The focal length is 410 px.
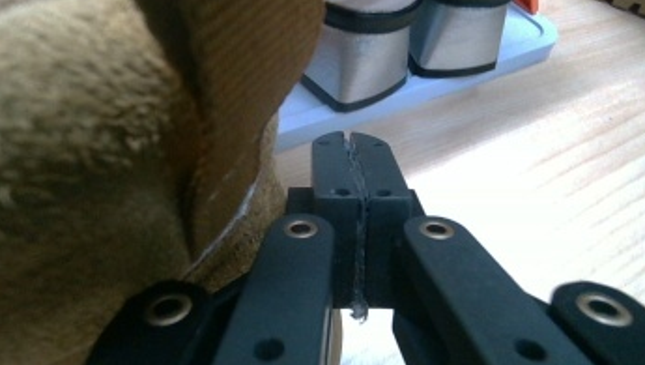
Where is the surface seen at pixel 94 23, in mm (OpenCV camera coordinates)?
(-28, -19, 49)

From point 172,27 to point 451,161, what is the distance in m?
0.180

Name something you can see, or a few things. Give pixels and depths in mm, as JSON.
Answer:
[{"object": "grey stand", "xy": [429, 81], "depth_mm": 225}]

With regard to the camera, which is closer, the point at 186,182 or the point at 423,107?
the point at 186,182

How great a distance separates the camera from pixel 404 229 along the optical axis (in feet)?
0.254

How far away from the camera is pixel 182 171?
6.0cm

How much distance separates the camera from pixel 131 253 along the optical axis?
0.063 meters

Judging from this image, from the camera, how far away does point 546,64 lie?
26.4cm

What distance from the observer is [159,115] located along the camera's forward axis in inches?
2.03

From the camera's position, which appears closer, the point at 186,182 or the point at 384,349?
the point at 186,182

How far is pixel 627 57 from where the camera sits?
278 mm

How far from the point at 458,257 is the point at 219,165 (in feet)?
0.140

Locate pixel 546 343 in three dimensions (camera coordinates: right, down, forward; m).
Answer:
(0.028, 0.020, 0.051)

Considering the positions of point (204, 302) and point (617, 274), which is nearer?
point (204, 302)

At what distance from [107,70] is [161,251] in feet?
0.095

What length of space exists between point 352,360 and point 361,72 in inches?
4.85

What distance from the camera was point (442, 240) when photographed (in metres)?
0.074

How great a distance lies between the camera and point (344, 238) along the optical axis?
0.087 meters
